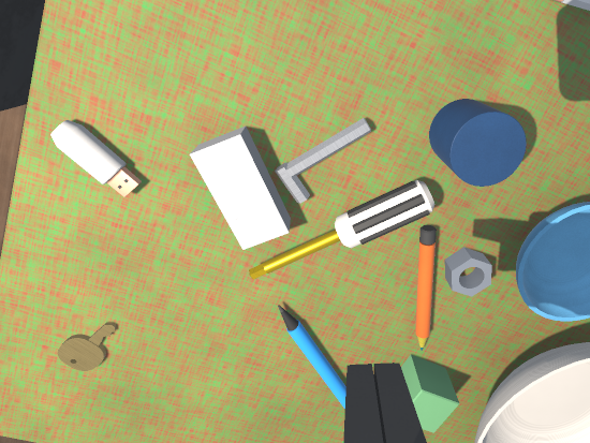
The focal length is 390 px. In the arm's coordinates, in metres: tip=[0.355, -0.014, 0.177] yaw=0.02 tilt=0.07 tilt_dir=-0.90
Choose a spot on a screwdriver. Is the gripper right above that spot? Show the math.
Screwdriver: pixel (363, 223)
Going straight down, the gripper lands at: (339, 193)
Error right in the picture ~ 0.011 m
Error up in the picture ~ -0.010 m
Picture right, in the arm's axes = (cos(yaw), sin(yaw)) = (cos(0.02), sin(0.02)) = (1.000, 0.020)
Picture up, in the arm's axes = (-sin(yaw), cos(yaw)) = (-0.020, 1.000)
Move = error right * picture right + error up * picture up = 0.011 * (1.000, 0.020) + (-0.010) * (-0.020, 1.000) = (0.011, -0.010) m
Target = tip + move = (0.355, -0.014) + (0.011, -0.010) = (0.366, -0.024) m
Length of the move = sqrt(0.011**2 + (-0.010)**2) = 0.015 m
Lined up (within 0.02 m)? 0.015 < 0.02, so yes
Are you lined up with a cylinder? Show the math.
Cylinder: pixel (477, 142)
Going straight down, the gripper lands at: (339, 193)
Error right in the picture ~ 0.065 m
Error up in the picture ~ 0.040 m
Picture right, in the arm's axes = (cos(yaw), sin(yaw)) = (cos(0.02), sin(0.02)) = (1.000, 0.020)
Picture up, in the arm's axes = (-sin(yaw), cos(yaw)) = (-0.020, 1.000)
Move = error right * picture right + error up * picture up = 0.065 * (1.000, 0.020) + 0.040 * (-0.020, 1.000) = (0.064, 0.041) m
Target = tip + move = (0.355, -0.014) + (0.064, 0.041) = (0.419, 0.027) m
Length of the move = sqrt(0.064**2 + 0.041**2) = 0.076 m
Lined up (within 0.02 m)? 0.076 >= 0.02, so no
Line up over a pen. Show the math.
Pen: pixel (425, 282)
Going straight down, the gripper lands at: (339, 193)
Error right in the picture ~ 0.053 m
Error up in the picture ~ -0.061 m
Picture right, in the arm's axes = (cos(yaw), sin(yaw)) = (cos(0.02), sin(0.02)) = (1.000, 0.020)
Picture up, in the arm's axes = (-sin(yaw), cos(yaw)) = (-0.020, 1.000)
Move = error right * picture right + error up * picture up = 0.053 * (1.000, 0.020) + (-0.061) * (-0.020, 1.000) = (0.054, -0.060) m
Target = tip + move = (0.355, -0.014) + (0.054, -0.060) = (0.409, -0.074) m
Length of the move = sqrt(0.054**2 + (-0.060)**2) = 0.081 m
Already lined up (within 0.02 m)? 0.081 >= 0.02, so no
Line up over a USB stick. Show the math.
USB stick: pixel (94, 157)
Going straight down, the gripper lands at: (339, 193)
Error right in the picture ~ -0.127 m
Error up in the picture ~ 0.032 m
Picture right, in the arm's axes = (cos(yaw), sin(yaw)) = (cos(0.02), sin(0.02)) = (1.000, 0.020)
Picture up, in the arm's axes = (-sin(yaw), cos(yaw)) = (-0.020, 1.000)
Move = error right * picture right + error up * picture up = -0.127 * (1.000, 0.020) + 0.032 * (-0.020, 1.000) = (-0.128, 0.029) m
Target = tip + move = (0.355, -0.014) + (-0.128, 0.029) = (0.227, 0.015) m
Length of the move = sqrt((-0.128)**2 + 0.029**2) = 0.131 m
Already lined up (within 0.02 m)? 0.131 >= 0.02, so no
